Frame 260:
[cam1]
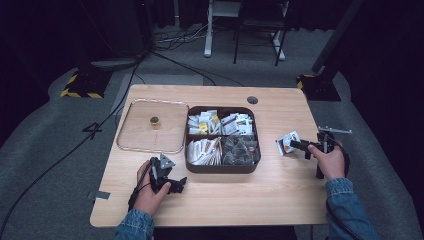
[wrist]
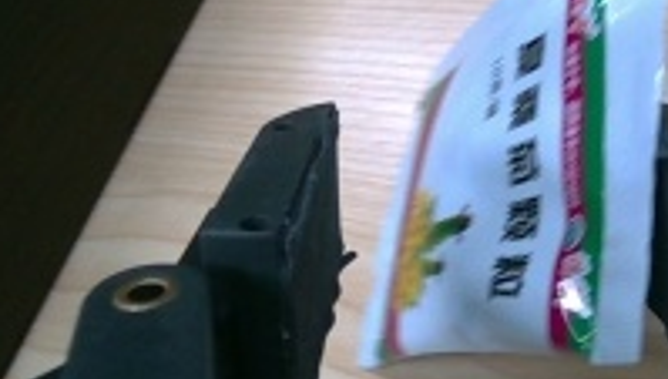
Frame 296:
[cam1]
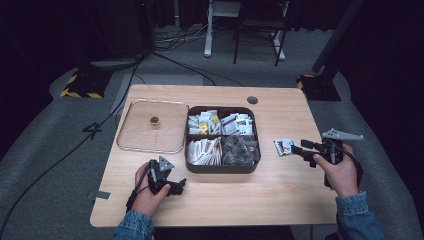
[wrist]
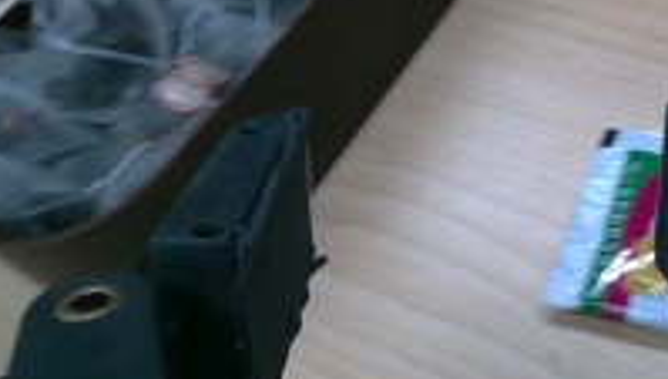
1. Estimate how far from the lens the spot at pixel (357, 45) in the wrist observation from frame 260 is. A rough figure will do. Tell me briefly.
About 19 centimeters.
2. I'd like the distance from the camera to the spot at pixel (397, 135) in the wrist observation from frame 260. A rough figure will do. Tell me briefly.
Roughly 18 centimeters.
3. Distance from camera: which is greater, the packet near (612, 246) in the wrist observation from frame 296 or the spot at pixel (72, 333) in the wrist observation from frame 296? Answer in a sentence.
The packet near (612, 246) in the wrist observation from frame 296 lies farther out.
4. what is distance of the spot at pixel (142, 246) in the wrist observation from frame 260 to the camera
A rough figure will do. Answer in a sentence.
Its depth is about 20 centimeters.
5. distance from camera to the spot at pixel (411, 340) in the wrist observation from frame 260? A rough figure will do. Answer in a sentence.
Its depth is about 14 centimeters.
